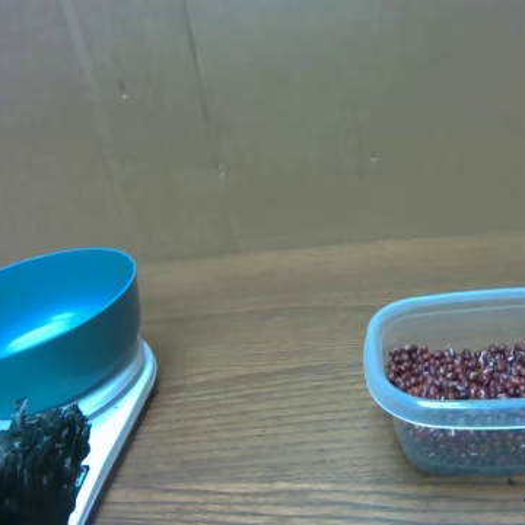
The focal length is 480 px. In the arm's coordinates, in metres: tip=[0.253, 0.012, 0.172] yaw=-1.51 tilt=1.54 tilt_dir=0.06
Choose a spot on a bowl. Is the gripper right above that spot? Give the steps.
Bowl: at (18, 328)
Where the gripper would land: below the image
Gap right in the image ~ -0.284 m
Gap up in the image ~ 0.274 m
Image right, in the arm's axes = (cos(yaw), sin(yaw)) = (cos(-1.51), sin(-1.51)) = (0.061, -0.998)
Image up, in the arm's axes = (-sin(yaw), cos(yaw)) = (0.998, 0.061)
Move = gap right * image right + gap up * image up = -0.284 * (0.061, -0.998) + 0.274 * (0.998, 0.061) = (0.256, 0.300) m
Target = tip + move = (0.253, 0.012) + (0.256, 0.300) = (0.509, 0.312) m
Length of the move = sqrt(0.256**2 + 0.300**2) = 0.394 m
Lined up (within 0.02 m)? 0.394 >= 0.02, so no
